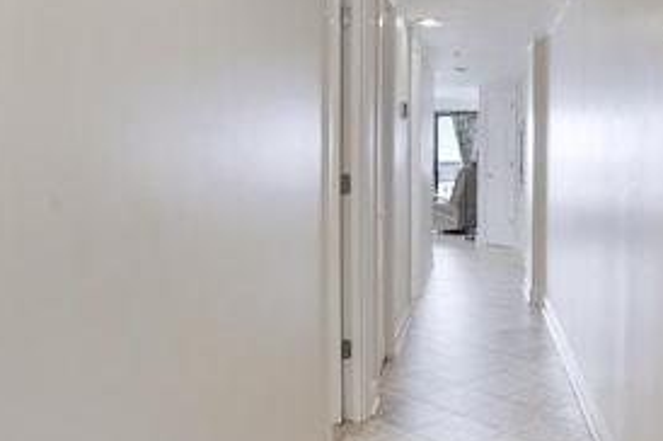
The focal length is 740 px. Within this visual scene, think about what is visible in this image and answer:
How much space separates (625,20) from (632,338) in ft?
3.87

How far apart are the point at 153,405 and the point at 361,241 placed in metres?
2.19

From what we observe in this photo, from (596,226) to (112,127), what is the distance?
2.65 meters

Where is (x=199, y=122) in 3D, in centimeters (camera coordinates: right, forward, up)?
(-23, 146, 19)

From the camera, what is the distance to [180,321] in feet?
4.61

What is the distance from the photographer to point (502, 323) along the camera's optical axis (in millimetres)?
5449

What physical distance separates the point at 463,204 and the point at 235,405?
10.5 m

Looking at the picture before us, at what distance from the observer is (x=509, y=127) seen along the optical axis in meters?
9.47

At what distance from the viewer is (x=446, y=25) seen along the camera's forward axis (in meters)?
5.68

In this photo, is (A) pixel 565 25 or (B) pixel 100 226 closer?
(B) pixel 100 226

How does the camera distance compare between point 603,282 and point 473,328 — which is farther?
point 473,328

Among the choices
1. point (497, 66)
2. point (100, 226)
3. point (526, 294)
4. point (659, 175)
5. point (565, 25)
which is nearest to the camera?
point (100, 226)

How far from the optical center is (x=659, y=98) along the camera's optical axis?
206 centimetres

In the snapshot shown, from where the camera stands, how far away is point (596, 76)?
10.8 feet

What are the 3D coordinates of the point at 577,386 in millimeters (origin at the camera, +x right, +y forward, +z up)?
(1299, 3808, -880)

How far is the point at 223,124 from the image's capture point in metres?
1.59

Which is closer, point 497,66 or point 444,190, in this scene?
point 497,66

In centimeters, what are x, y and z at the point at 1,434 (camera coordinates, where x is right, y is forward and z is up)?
(-34, 91, -23)

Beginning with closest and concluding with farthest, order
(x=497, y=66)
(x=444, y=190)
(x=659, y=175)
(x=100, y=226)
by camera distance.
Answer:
(x=100, y=226), (x=659, y=175), (x=497, y=66), (x=444, y=190)

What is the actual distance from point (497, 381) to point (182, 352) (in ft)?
9.96

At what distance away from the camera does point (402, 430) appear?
11.4ft

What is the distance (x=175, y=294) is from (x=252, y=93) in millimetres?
590

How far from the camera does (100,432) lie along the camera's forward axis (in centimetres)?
114
